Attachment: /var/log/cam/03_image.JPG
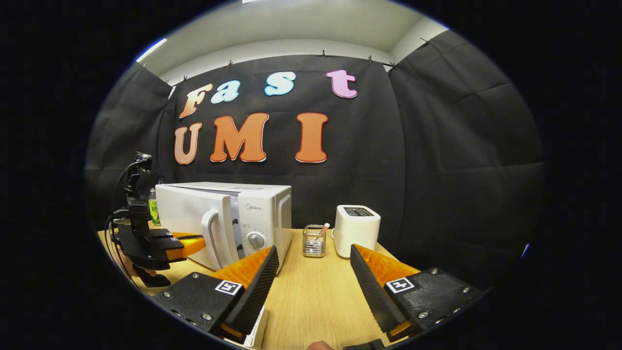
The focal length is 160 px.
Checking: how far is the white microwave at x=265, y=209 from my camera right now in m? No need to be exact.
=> I'd say 0.30 meters.
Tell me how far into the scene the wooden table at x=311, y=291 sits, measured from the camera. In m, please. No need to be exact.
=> The depth is 0.27 meters.
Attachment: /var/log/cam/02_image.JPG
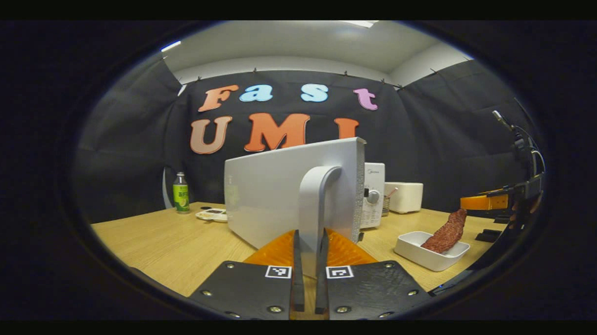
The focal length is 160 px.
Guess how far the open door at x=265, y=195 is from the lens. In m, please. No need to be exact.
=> Maybe 0.21 meters.
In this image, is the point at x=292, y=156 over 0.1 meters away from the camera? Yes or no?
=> yes
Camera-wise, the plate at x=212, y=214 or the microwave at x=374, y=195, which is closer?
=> The microwave is closer.
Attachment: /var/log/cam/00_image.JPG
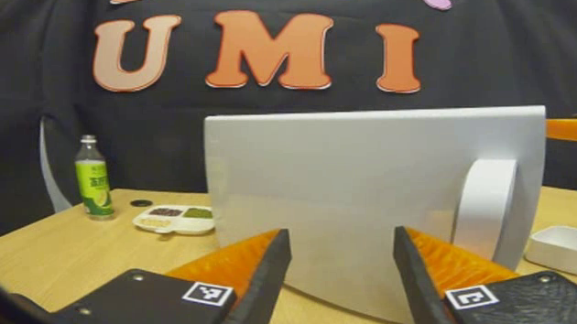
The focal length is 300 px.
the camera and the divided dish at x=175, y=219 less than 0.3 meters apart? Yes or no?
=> no
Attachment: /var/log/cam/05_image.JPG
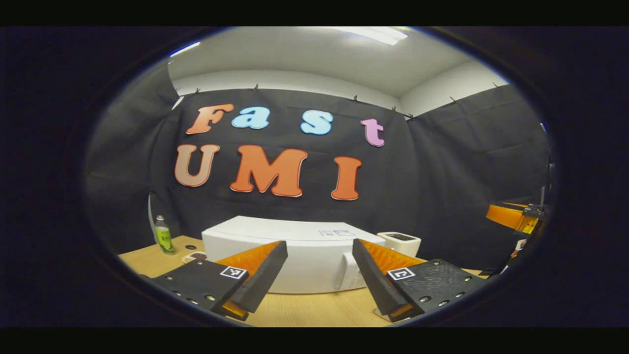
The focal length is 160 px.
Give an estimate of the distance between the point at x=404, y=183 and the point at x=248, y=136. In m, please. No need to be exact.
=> Straight line: 0.87 meters.
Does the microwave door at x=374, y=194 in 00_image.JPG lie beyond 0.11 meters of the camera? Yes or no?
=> yes
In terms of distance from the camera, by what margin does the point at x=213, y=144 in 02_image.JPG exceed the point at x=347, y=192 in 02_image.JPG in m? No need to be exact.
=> About 0.77 meters.
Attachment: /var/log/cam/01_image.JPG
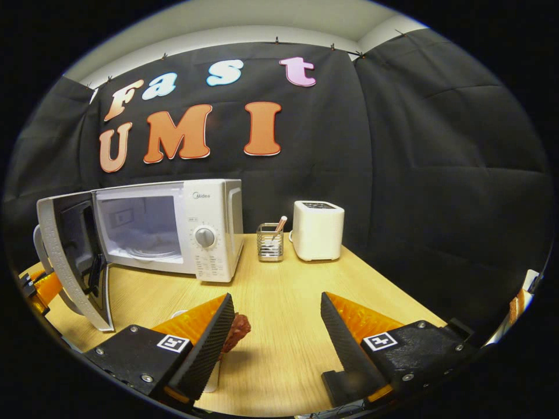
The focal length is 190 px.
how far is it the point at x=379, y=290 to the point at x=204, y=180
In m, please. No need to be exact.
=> Around 0.43 meters, point to point.
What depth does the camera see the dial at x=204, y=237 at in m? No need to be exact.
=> 0.33 meters or so.
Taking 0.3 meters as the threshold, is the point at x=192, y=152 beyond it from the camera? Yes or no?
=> yes
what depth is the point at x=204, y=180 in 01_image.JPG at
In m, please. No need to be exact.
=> That's 0.32 meters.
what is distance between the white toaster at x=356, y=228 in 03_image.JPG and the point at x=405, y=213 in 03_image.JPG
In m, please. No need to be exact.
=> Just about 0.48 meters.
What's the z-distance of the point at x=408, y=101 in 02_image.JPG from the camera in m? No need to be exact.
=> About 0.83 meters from the camera.
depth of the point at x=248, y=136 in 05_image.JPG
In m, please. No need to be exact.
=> 0.70 meters or so.
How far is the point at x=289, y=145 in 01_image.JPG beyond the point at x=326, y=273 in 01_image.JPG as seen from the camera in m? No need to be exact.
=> Something like 0.35 meters.
